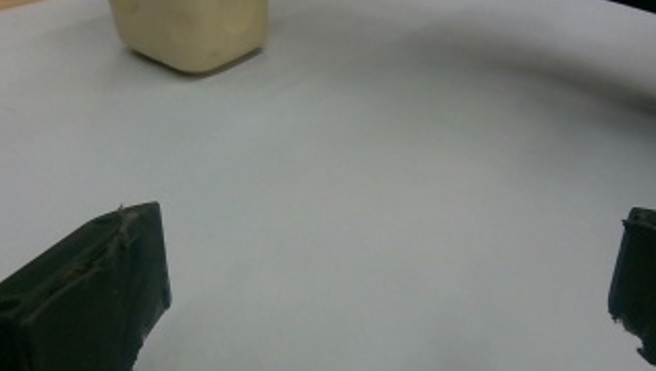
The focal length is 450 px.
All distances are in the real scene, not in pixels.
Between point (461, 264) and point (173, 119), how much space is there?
0.591 ft

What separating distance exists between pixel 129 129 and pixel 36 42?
0.134 m

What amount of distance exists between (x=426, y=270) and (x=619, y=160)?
6.41 inches

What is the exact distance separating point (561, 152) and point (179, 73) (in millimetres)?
250

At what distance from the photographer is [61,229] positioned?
19.8 cm

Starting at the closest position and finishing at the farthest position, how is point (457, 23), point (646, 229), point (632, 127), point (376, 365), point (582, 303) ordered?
point (646, 229) → point (376, 365) → point (582, 303) → point (632, 127) → point (457, 23)

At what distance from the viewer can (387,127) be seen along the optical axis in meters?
0.276

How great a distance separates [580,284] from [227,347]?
153mm

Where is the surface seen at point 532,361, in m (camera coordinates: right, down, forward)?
(0.078, 0.067, 0.164)

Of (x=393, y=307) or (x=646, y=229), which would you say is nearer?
(x=646, y=229)

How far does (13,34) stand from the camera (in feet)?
1.084

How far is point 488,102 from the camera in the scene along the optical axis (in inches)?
12.15

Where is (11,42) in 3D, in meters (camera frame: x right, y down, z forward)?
(-0.217, -0.098, 0.322)

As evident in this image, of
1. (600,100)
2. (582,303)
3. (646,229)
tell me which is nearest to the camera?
(646,229)

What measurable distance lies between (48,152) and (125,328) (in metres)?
0.200

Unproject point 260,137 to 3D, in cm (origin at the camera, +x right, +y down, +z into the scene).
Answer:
(-3.8, -2.7, 25.8)

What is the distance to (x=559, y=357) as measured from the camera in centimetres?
16.6

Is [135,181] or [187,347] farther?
[135,181]

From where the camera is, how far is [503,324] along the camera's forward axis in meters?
0.176

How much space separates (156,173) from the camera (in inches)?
9.05

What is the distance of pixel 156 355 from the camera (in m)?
0.158

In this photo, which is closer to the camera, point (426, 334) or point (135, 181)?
point (426, 334)

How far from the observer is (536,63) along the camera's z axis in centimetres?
36.3
